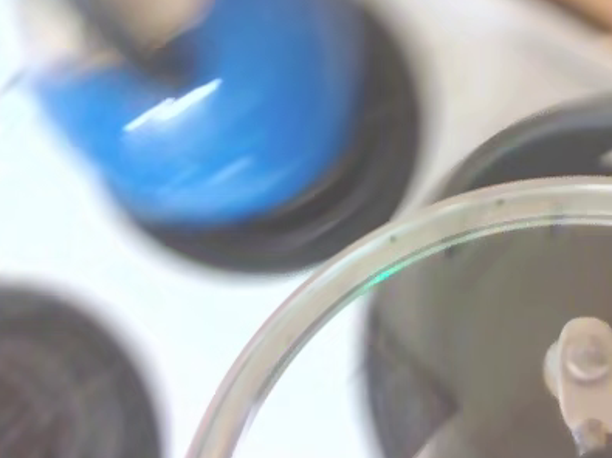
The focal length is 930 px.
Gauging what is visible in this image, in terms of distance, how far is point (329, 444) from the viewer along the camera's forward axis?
0.458 metres

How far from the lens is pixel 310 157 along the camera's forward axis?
45.8cm

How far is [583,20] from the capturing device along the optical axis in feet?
1.633

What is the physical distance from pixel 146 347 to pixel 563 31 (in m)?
0.279

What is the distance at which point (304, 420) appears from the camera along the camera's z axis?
1.522ft

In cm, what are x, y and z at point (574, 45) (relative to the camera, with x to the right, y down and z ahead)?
(14.5, -9.9, 49.4)

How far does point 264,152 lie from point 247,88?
33 millimetres

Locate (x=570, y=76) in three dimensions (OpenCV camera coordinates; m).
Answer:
(0.142, -0.082, 0.490)

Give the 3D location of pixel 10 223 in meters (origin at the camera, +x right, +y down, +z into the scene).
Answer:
(-0.160, -0.003, 0.521)

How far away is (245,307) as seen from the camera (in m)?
0.486

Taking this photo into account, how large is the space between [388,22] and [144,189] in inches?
6.57

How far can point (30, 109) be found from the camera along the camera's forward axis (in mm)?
537

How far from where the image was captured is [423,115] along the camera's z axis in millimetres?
497

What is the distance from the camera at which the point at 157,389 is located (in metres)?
0.481

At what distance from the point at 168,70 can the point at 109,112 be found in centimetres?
3.6

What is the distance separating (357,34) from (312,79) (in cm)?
7.7

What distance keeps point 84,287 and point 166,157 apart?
0.107m

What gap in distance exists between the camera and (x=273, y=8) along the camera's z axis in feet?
1.404
